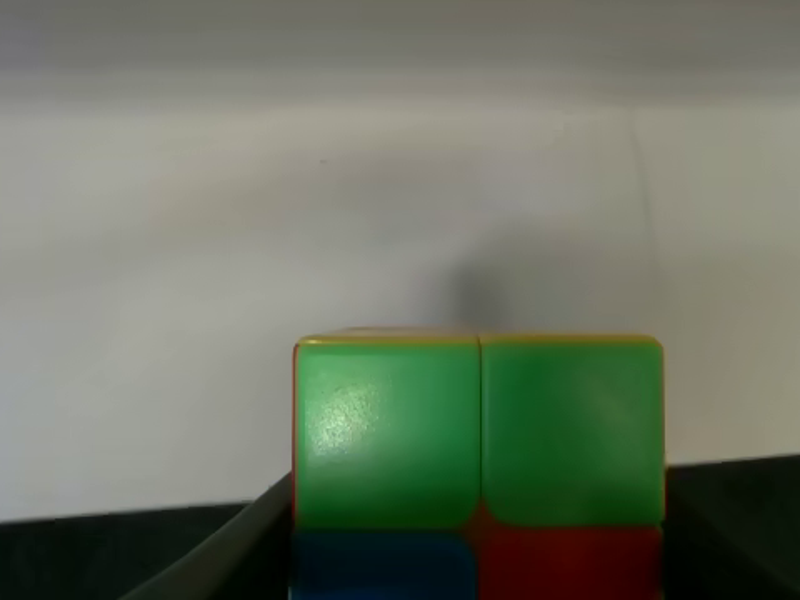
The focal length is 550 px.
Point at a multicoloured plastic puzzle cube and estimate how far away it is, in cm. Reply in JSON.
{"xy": [479, 439], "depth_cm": 7.8}
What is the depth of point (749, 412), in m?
0.21
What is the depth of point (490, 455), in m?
0.08
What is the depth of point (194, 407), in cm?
18.9
